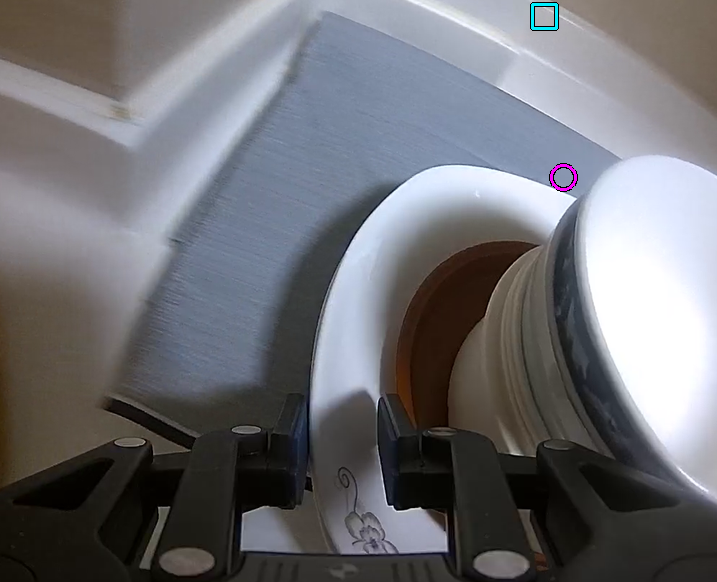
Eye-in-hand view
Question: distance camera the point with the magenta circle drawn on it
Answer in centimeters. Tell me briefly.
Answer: Roughly 32.9 centimeters from the viewpoint.

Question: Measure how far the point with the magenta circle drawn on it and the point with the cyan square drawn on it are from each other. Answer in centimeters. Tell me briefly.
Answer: Best guess: 21.2 centimeters.

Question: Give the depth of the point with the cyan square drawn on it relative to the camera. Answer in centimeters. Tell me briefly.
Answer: About 43.2 centimeters.

